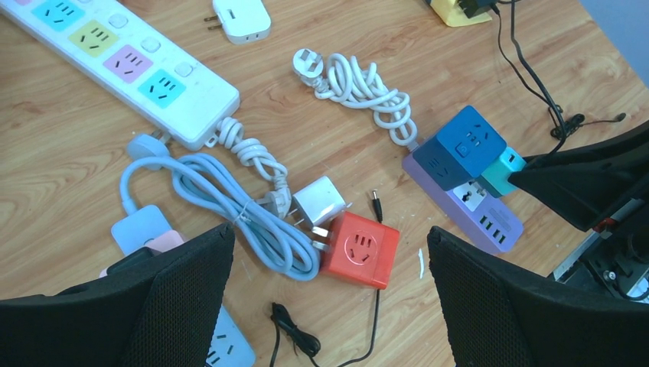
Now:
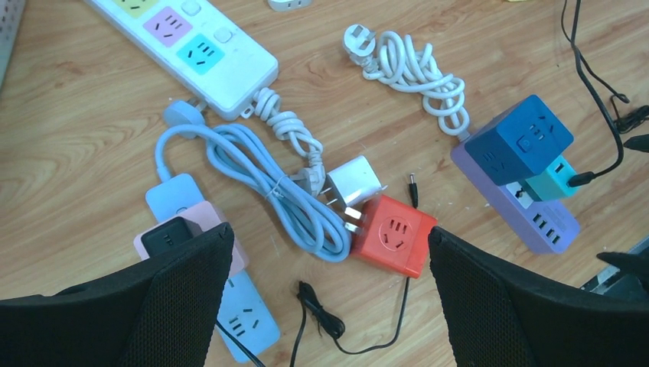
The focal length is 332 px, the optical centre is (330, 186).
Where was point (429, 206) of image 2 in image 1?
[393, 219]
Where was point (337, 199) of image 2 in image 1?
[304, 219]
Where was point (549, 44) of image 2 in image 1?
[490, 63]
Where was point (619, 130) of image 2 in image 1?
[558, 137]
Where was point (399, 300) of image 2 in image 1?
[371, 312]
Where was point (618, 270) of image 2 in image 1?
[571, 265]
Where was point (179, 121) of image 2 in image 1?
[143, 154]
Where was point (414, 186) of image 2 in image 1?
[377, 201]
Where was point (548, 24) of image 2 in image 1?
[487, 45]
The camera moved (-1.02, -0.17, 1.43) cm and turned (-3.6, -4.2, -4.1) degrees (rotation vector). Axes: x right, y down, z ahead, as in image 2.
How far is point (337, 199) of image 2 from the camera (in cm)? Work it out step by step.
Match in image 1: (304, 219)
Lens distortion: small
With the camera's turn undone = (304, 219) rotated by (3.6, 4.2, 4.1) degrees = (327, 197)
Shift in x = 327 - 337 = -10 px
Pixels from centre = 327 - 330 = -3 px
Depth = (focal length × move right - pixels from centre × move ahead) / shift = (332 × (-1.02) - (-3) × 1.43) / (-10) = (-338.64 - (-4.29)) / (-10) = -334.35 / (-10) = 33.4 cm
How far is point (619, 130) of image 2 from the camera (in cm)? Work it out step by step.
Match in image 1: (558, 137)
Lens distortion: small
With the camera's turn undone = (558, 137) rotated by (3.6, 4.2, 4.1) degrees = (602, 131)
Shift in x = 602 - 619 = -17 px
Pixels from centre = 602 - 330 = 272 px
Depth = (focal length × move right - pixels from centre × move ahead) / shift = (332 × (-1.02) - 272 × 1.43) / (-17) = (-338.64 - 388.96) / (-17) = -727.6 / (-17) = 42.8 cm
